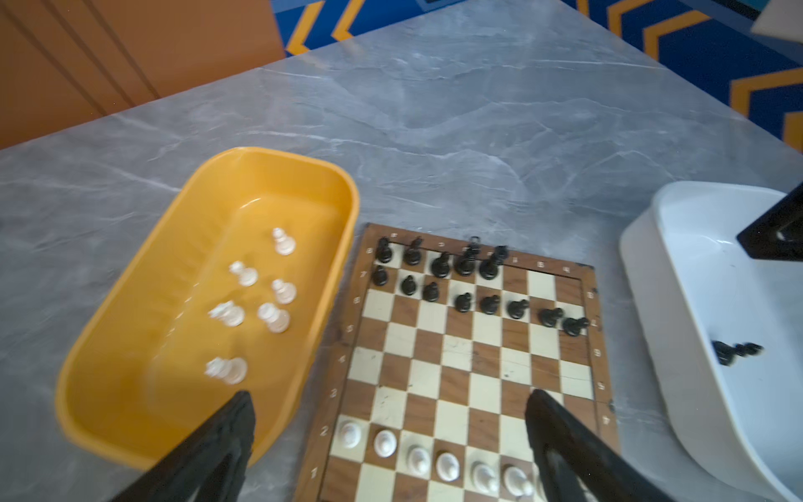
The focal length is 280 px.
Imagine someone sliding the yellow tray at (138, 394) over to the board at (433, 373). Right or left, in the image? right
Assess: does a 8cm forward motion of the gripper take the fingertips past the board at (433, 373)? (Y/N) N.
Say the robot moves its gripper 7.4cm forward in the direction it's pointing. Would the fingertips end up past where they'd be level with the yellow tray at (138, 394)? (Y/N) N.
